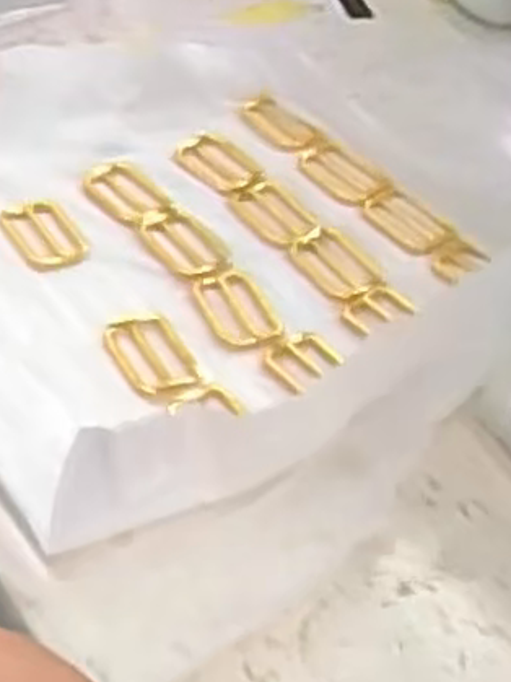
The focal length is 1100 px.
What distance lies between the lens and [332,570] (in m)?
0.401

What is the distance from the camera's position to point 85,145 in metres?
0.558

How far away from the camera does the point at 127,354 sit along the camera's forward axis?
0.463 m

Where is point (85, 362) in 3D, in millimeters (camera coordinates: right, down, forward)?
(-71, 9, 455)

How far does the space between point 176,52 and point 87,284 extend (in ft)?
0.556

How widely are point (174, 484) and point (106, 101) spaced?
25.6 cm

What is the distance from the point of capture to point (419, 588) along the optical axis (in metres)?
0.400

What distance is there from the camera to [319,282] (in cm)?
51.2

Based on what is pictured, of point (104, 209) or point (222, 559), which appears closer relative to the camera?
point (222, 559)

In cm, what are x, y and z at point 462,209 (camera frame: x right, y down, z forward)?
(10.0, -6.4, 54.7)

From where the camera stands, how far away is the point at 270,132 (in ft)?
1.923

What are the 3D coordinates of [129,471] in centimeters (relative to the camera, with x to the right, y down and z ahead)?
(-4.3, 4.4, 36.9)

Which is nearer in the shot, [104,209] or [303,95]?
[104,209]

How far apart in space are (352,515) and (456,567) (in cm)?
4.1

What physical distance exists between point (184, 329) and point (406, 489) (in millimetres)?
118

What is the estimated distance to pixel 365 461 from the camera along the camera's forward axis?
433 mm

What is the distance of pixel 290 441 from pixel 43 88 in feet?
0.882

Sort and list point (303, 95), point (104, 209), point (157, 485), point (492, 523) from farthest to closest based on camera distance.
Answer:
point (303, 95) > point (104, 209) > point (492, 523) > point (157, 485)

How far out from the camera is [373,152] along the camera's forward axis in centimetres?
58.5

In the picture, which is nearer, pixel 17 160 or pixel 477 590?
pixel 477 590

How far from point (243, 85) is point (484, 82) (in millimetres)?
143

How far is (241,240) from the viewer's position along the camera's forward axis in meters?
0.528

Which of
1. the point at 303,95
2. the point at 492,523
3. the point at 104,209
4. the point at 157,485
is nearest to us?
the point at 157,485
